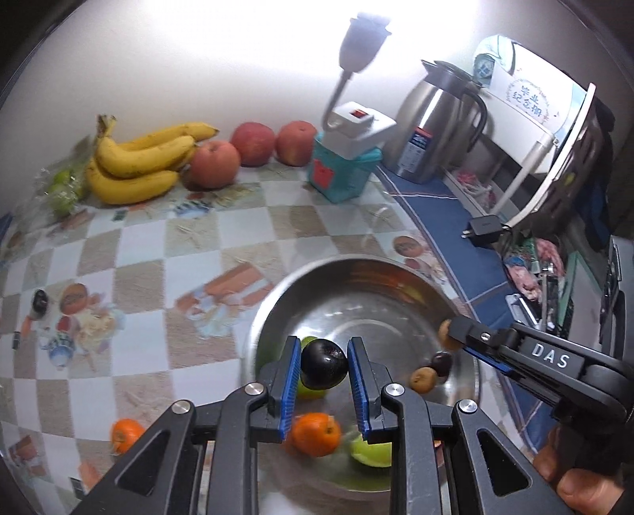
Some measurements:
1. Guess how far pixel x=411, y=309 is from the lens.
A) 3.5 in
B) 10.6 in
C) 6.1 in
B)
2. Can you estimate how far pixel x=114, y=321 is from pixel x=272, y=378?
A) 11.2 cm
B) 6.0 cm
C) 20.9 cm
C)
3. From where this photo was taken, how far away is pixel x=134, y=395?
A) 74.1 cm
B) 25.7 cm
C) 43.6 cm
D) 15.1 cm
D)
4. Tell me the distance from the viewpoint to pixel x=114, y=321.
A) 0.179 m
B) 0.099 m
A)
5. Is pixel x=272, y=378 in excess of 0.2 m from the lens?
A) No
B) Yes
A)
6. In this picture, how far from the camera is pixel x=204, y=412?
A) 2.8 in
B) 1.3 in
A)
